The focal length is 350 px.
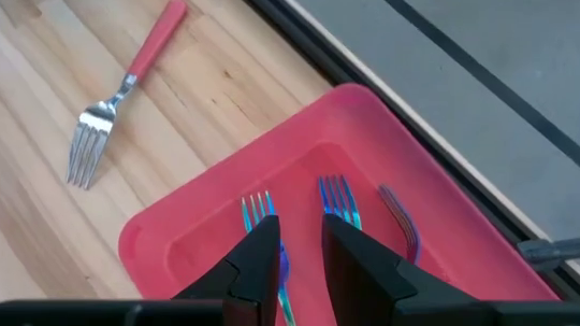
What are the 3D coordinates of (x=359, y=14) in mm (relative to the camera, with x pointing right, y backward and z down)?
(282, -1443, -606)

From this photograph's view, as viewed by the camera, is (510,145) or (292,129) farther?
(510,145)

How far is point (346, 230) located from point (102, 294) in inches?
8.42

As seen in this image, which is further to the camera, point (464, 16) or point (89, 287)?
point (464, 16)

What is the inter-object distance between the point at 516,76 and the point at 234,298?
65.85 inches

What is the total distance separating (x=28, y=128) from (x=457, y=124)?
133.8 cm

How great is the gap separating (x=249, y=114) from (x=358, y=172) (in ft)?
0.335

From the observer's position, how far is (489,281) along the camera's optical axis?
0.785ft

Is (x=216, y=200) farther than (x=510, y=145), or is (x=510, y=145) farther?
(x=510, y=145)

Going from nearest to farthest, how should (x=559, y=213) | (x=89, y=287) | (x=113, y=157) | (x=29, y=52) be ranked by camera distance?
(x=89, y=287), (x=113, y=157), (x=29, y=52), (x=559, y=213)

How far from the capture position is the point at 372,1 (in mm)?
1473

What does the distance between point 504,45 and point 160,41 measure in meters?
1.575

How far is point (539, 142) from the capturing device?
1.325m

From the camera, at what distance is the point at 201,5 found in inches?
12.97

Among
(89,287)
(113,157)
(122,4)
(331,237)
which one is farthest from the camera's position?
(122,4)

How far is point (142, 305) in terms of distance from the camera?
0.108ft

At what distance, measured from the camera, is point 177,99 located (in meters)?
0.292

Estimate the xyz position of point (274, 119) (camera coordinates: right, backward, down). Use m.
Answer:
(-0.014, -0.295, -0.036)

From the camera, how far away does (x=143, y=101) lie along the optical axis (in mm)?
287

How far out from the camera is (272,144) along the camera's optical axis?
244 mm

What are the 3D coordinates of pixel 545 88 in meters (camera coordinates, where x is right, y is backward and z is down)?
(1.003, -1.414, -0.291)

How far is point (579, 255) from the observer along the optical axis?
0.253m

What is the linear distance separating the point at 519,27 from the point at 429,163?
65.27 inches
